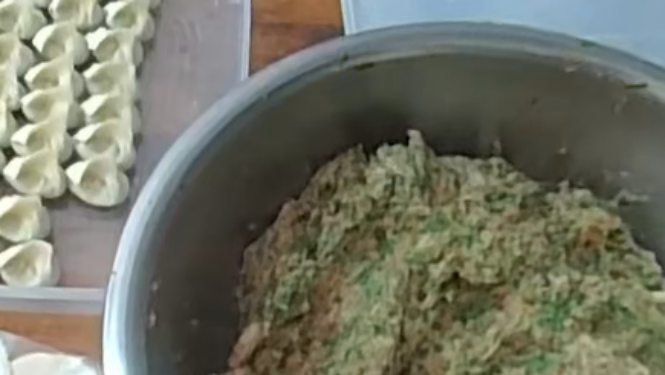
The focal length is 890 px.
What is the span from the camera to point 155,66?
700 mm

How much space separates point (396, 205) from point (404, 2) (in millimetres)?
227

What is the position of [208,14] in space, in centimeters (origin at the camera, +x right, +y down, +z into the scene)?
(-10.5, -14.4, 73.9)

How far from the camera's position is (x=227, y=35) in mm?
731

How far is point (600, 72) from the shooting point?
556 mm

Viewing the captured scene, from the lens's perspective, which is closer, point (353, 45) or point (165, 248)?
point (165, 248)

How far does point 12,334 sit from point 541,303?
0.32m

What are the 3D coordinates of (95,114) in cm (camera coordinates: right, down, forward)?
(-17.4, -5.4, 63.7)

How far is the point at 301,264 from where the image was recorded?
0.52m

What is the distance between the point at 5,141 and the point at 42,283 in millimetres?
122

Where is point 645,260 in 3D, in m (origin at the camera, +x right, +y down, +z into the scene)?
(0.185, 0.044, 0.559)

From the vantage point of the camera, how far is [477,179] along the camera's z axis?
0.57 metres

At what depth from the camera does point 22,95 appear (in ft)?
2.10

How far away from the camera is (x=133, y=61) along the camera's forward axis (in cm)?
67.0

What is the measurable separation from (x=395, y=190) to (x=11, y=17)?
358mm

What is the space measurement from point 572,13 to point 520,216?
0.668 ft

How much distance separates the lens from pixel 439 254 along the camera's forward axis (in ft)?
1.73

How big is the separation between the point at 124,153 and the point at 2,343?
15.7 centimetres

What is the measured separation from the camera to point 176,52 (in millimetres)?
710
